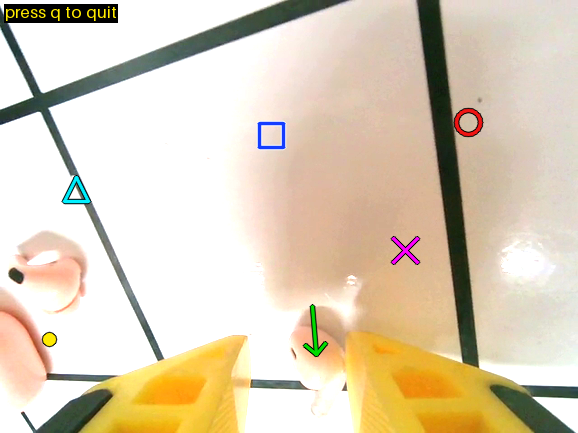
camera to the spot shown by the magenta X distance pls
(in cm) 8.5 cm, roughly.
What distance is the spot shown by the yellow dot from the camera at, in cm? The depth is 14.2 cm.
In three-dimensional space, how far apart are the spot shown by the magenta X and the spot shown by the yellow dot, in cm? Approximately 14.2 cm.
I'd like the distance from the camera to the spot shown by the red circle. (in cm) Roughly 7.1 cm from the viewpoint.
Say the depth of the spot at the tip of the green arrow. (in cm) Somewhere near 9.6 cm.
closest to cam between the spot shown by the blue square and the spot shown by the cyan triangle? The spot shown by the blue square, by the look of it.
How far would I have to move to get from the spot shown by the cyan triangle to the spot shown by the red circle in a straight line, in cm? The distance is about 10.6 cm.
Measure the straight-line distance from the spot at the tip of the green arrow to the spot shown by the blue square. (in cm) Roughly 5.9 cm.
